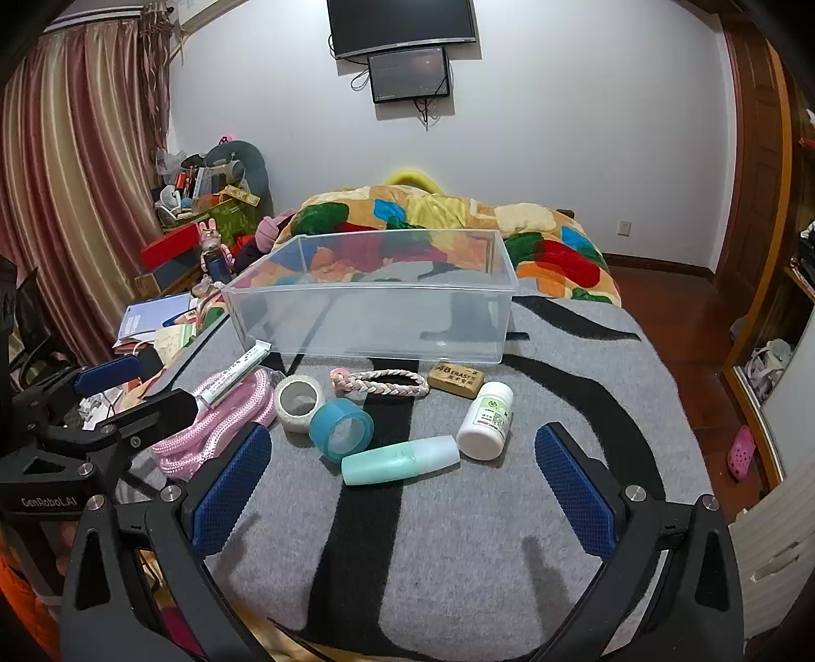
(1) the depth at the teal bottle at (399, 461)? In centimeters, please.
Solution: 17.4 centimeters.
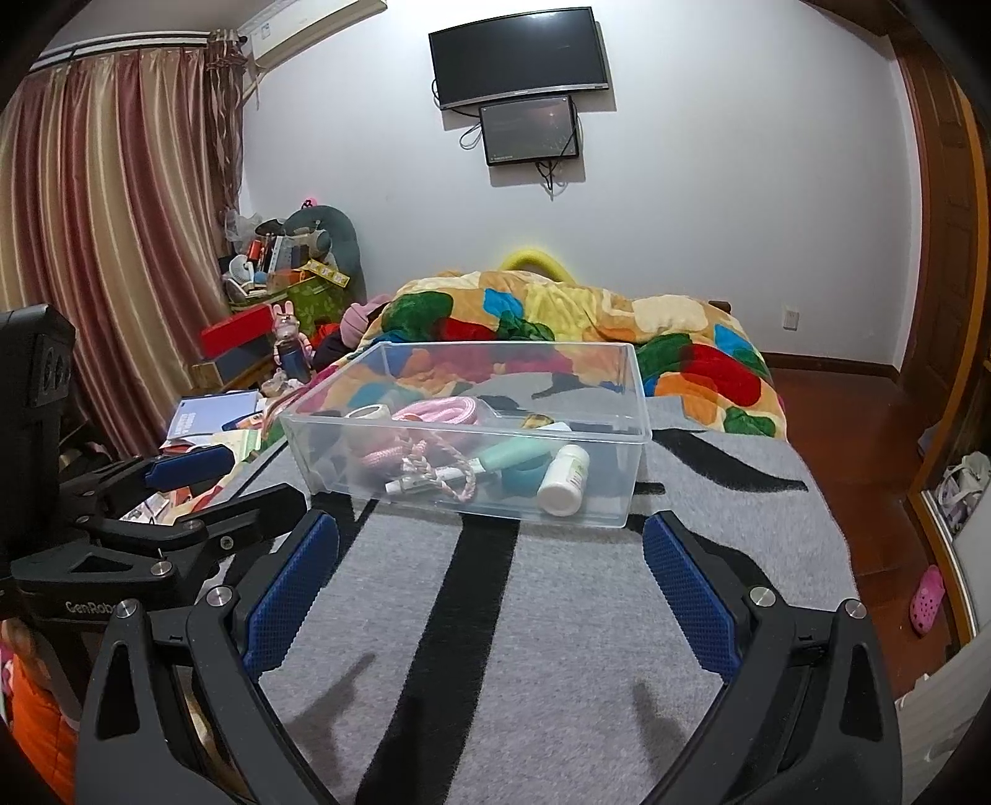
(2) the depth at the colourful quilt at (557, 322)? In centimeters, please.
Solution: 84.6 centimeters.
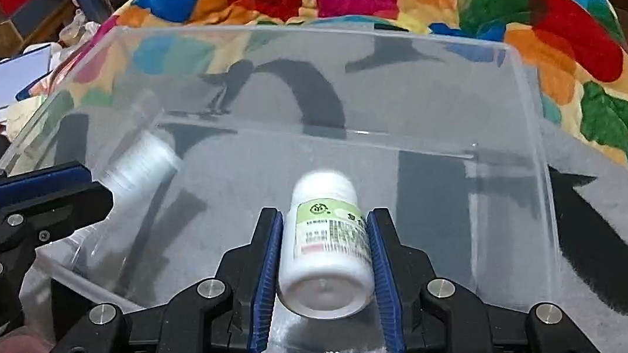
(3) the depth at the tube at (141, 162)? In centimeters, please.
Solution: 23.0 centimeters.
